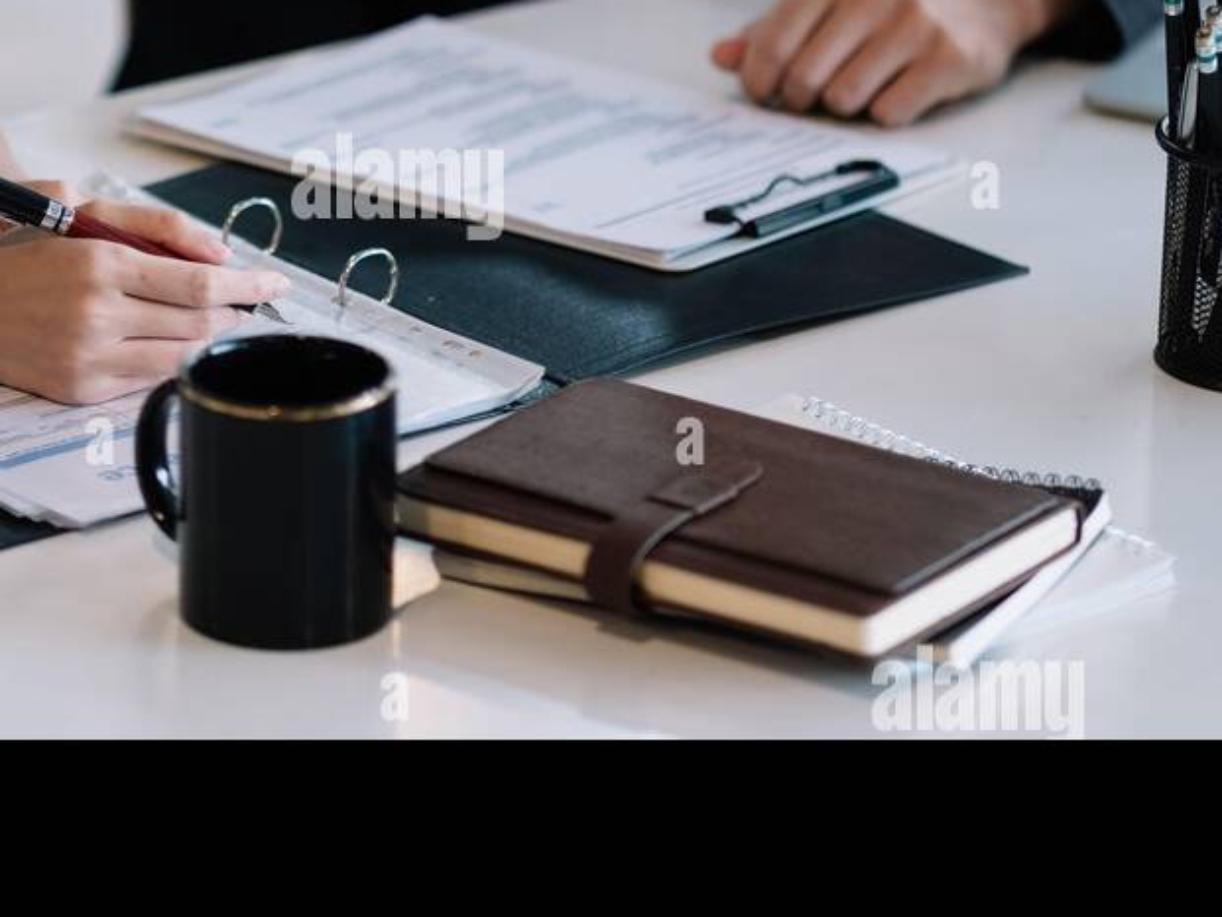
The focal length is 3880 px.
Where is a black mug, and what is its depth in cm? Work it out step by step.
Location: (278, 489)
Edge pixels: (262, 337), (294, 646)
Size in pixels = √((294 - 262)² + (646 - 337)²) = 311 px
Real size ≈ 9.6 cm
Depth = focal length × real size / size in pixels = 3880 × 9.6 / 311 = 119.8 cm
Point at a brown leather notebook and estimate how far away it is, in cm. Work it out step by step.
Location: (736, 516)
Edge pixels: (404, 475), (1069, 548)
Size in pixels = √((1069 - 404)² + (548 - 475)²) = 669 px
Real size ≈ 20.9 cm
Depth = focal length × real size / size in pixels = 3880 × 20.9 / 669 = 121.2 cm
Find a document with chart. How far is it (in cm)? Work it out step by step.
Location: (540, 142)
Edge pixels: (140, 113), (945, 174)
Size in pixels = √((945 - 140)² + (174 - 113)²) = 807 px
Real size ≈ 33.5 cm
Depth = focal length × real size / size in pixels = 3880 × 33.5 / 807 = 161.1 cm
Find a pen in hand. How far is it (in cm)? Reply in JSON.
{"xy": [38, 213], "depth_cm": 137.7}
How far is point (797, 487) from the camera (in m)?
1.22
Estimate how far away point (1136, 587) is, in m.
1.24
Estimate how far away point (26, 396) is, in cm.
136.0
